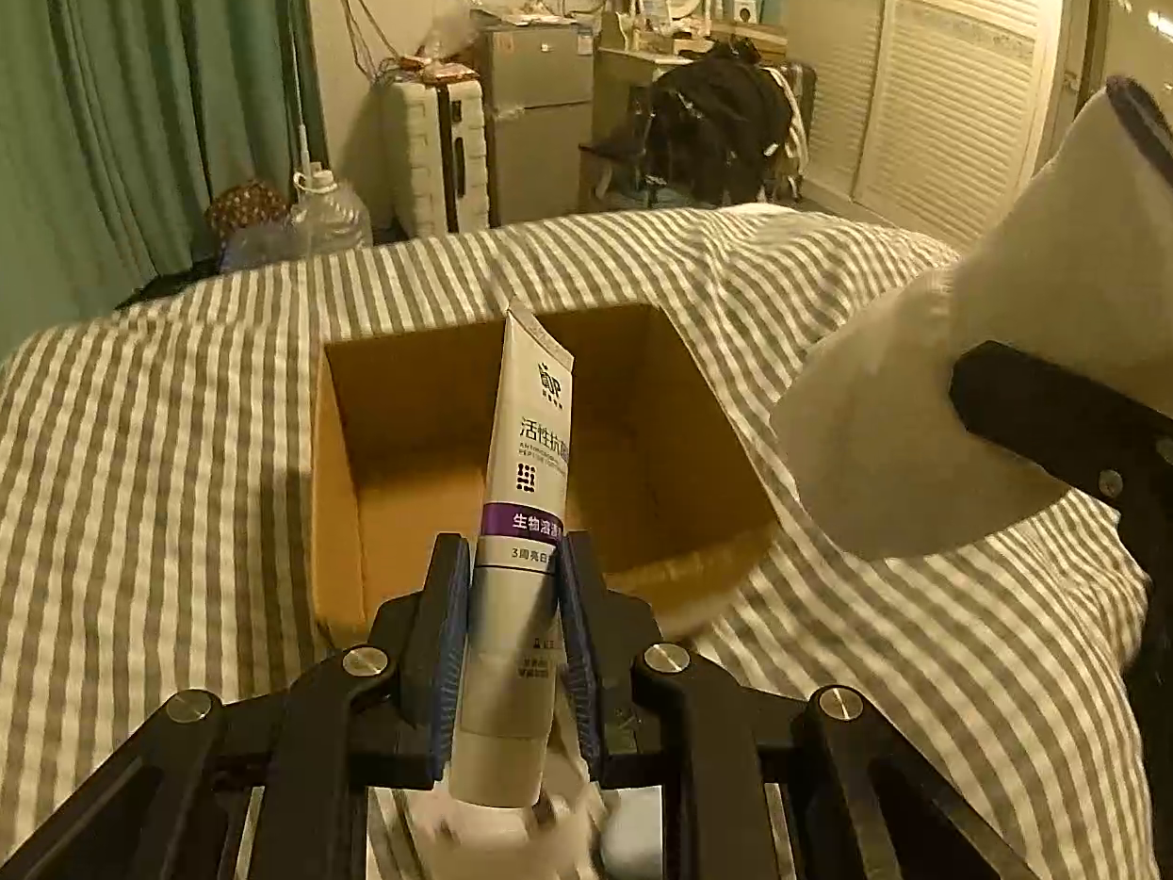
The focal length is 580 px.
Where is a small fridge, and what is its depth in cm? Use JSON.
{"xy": [533, 71], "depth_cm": 173.2}
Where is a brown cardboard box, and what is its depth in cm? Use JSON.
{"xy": [675, 509], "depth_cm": 35.4}
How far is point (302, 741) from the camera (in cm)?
6.0
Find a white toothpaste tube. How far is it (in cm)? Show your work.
Location: (513, 654)
Edges: (476, 551), (553, 560)
Apparent span = sqrt((553 - 476)^2 + (560 - 551)^2) = 78 px
Real span: about 1.5 cm
Depth = focal length * real span / apparent span = 580 * 1.5 / 78 = 11.2 cm
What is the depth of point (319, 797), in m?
0.052
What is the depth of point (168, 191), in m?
1.820
